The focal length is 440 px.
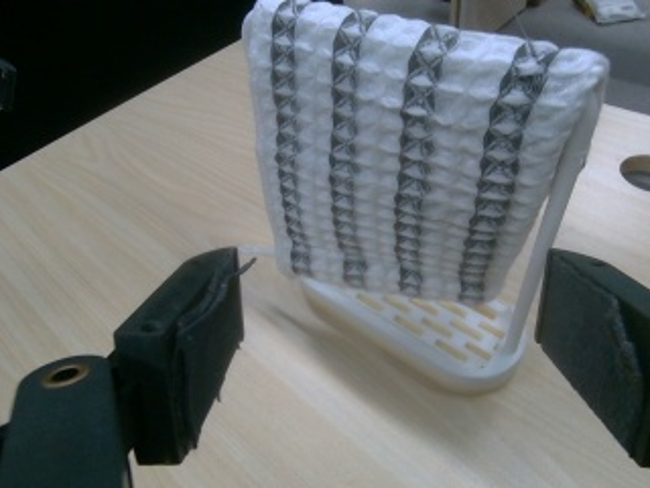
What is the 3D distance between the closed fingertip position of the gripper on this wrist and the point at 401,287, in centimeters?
15.4

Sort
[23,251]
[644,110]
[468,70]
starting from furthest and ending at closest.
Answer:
[644,110] > [23,251] > [468,70]

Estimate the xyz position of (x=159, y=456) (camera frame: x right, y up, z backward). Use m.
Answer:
(-0.026, -0.034, -0.072)

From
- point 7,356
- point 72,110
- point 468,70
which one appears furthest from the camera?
point 72,110

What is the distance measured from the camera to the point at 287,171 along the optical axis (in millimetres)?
228

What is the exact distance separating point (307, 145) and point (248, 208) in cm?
20.1

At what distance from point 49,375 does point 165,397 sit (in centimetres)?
1.6

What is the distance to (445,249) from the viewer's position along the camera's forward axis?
21.1 centimetres

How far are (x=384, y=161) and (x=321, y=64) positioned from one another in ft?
0.154

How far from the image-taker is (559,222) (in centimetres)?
17.2

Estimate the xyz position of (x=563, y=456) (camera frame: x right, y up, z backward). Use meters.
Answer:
(0.130, -0.116, -0.232)

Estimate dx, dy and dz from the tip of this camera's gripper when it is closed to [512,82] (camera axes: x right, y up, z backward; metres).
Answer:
(0.045, 0.058, -0.025)

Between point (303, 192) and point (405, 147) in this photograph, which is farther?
point (303, 192)

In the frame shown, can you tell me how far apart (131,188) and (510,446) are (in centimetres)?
39.7

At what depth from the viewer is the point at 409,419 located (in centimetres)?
25.8

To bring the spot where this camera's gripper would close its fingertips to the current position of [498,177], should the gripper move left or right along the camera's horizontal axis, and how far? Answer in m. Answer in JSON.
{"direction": "right", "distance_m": 0.049}

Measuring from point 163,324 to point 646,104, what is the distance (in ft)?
5.914

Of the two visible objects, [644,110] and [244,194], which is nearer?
[244,194]

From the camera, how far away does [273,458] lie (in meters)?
0.257

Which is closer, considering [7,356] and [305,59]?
[305,59]

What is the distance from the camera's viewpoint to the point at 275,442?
26.3 cm

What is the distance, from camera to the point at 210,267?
90mm

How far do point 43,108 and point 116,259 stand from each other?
0.903 meters

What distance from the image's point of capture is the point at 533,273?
196mm

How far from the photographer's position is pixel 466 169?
16.5 centimetres

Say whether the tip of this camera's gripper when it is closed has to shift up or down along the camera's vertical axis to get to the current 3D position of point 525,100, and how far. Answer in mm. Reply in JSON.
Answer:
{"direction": "up", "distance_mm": 52}

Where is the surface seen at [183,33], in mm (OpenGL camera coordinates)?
(-401, 602, -1279)
